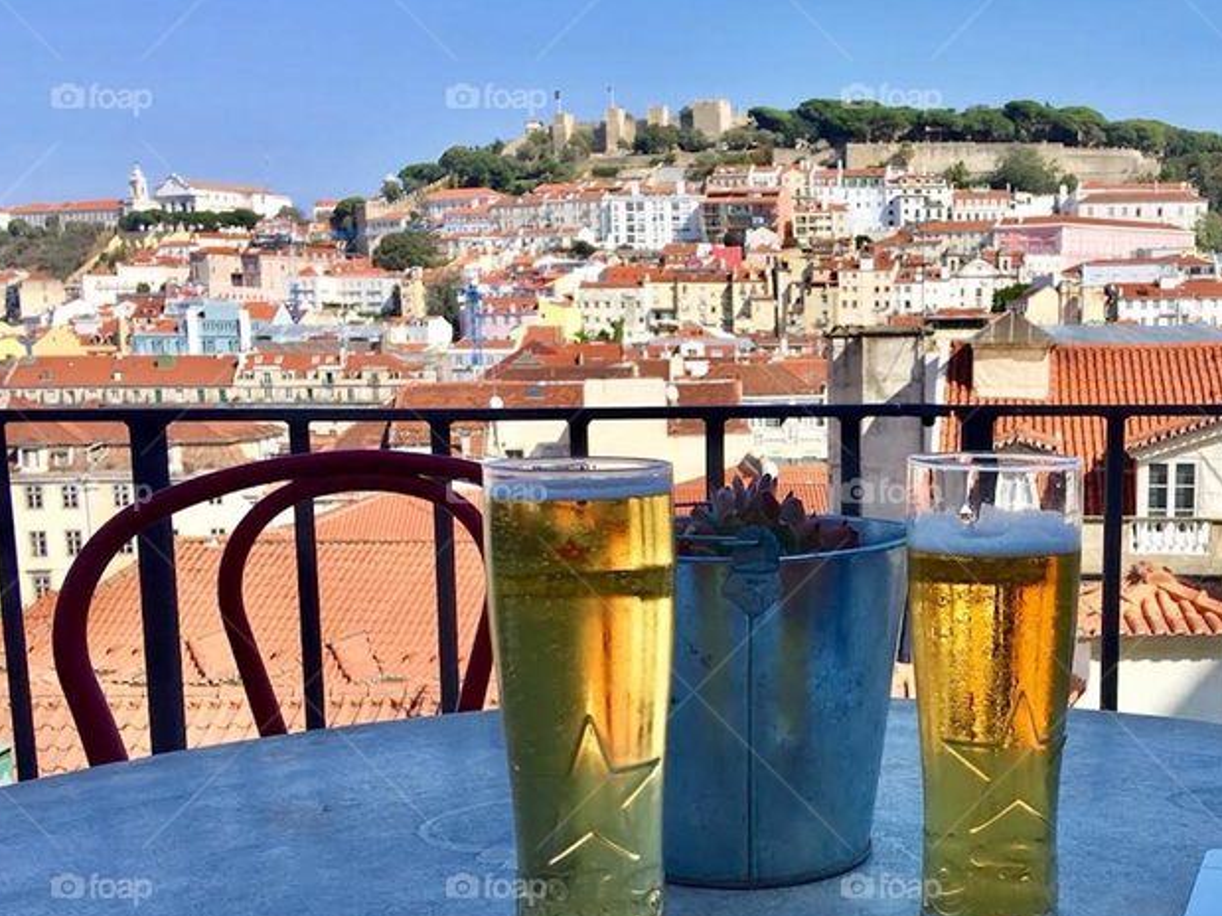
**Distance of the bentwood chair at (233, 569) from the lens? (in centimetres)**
134.1

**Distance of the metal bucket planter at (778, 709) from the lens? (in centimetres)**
84.5

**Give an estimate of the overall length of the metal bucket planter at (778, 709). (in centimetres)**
16.7

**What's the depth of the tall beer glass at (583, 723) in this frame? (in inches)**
29.1

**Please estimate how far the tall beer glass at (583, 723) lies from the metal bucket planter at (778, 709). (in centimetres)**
12.7

